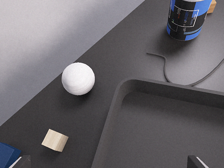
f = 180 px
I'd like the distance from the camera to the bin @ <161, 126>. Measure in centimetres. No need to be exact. 32 centimetres
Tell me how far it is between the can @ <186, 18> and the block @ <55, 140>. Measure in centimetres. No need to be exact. 34 centimetres
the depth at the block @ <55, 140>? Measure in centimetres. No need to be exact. 31 centimetres
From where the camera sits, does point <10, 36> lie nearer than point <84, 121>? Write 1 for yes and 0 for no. 0
